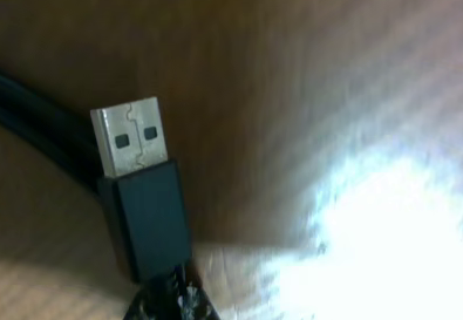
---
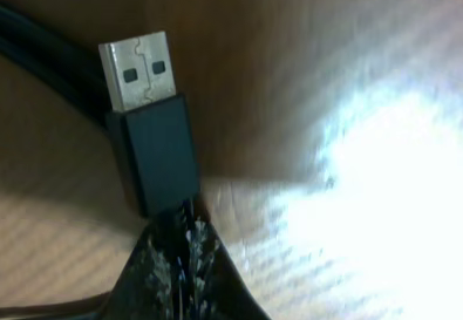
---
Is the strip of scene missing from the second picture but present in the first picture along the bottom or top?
Top.
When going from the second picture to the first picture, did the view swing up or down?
Up.
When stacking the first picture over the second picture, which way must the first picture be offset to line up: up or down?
Up.
